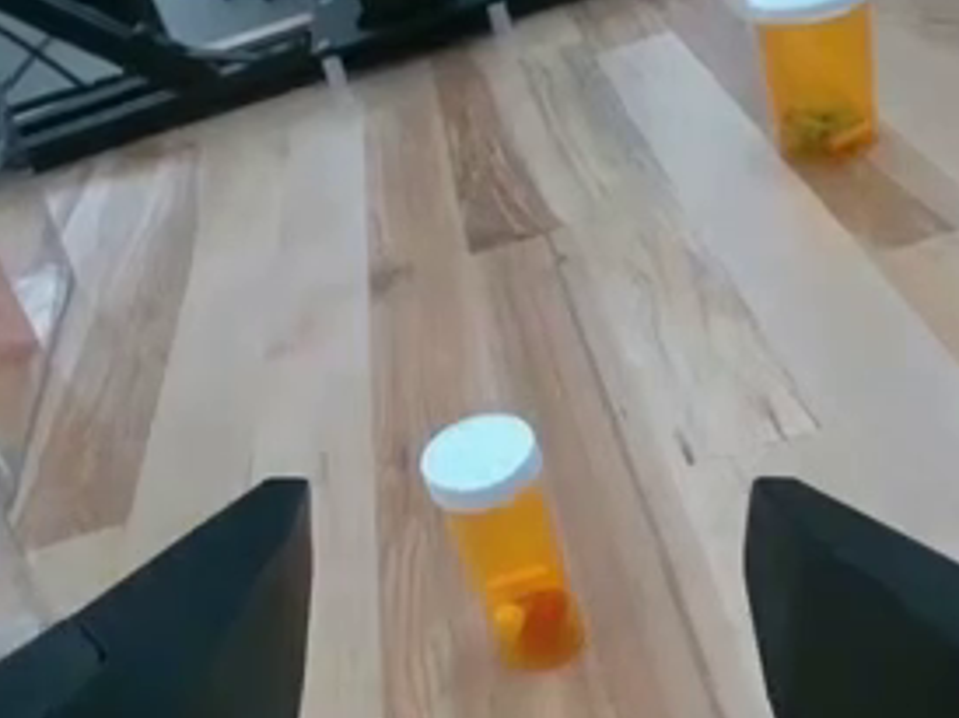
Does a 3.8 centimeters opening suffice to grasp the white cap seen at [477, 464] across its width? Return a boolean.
true

